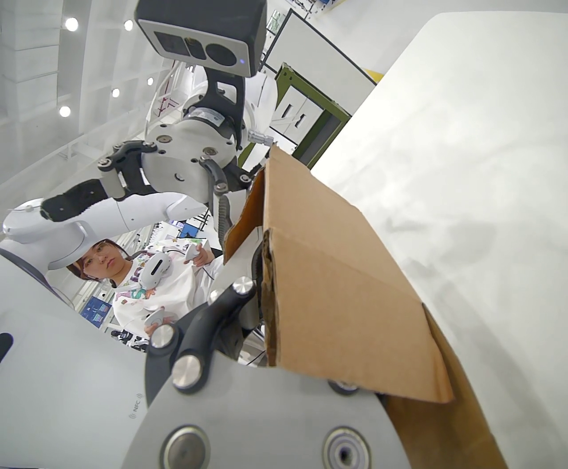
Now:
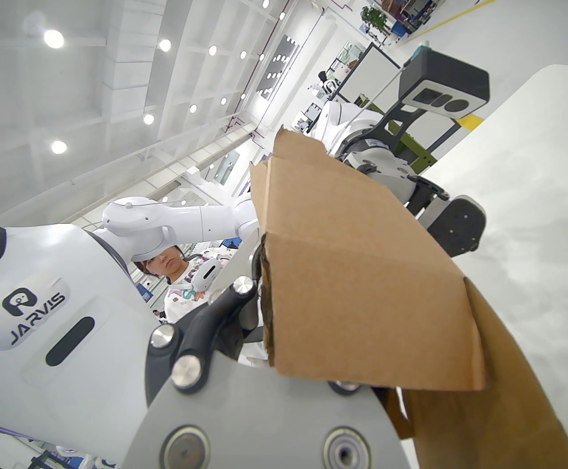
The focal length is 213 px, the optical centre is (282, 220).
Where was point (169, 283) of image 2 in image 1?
[114, 286]
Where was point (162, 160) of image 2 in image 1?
[89, 155]
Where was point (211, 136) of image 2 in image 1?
[142, 122]
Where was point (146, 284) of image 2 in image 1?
[101, 296]
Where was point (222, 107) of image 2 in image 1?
[149, 88]
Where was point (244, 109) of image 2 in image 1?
[175, 89]
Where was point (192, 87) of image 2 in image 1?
[111, 68]
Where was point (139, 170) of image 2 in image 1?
[64, 172]
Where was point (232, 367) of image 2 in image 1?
on the gripper
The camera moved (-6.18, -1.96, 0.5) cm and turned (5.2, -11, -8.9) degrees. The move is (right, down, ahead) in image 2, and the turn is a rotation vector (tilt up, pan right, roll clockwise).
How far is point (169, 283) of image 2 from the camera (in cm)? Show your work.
Match in image 1: (114, 286)
Lens distortion: too large to triangulate
Estimated depth ≈ 93.6 cm
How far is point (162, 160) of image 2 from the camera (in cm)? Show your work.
Match in image 1: (89, 155)
Lens distortion: too large to triangulate
Estimated depth ≈ 523.2 cm
